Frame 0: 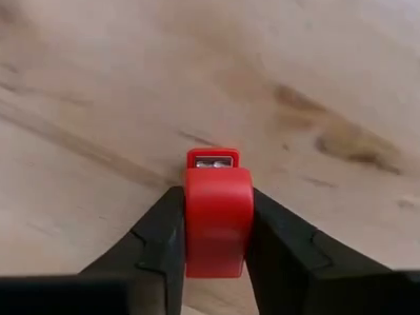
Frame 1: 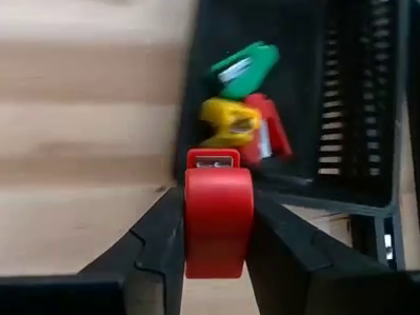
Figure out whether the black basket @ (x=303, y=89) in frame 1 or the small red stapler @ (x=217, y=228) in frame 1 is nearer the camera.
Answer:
Pretty sure it's the small red stapler.
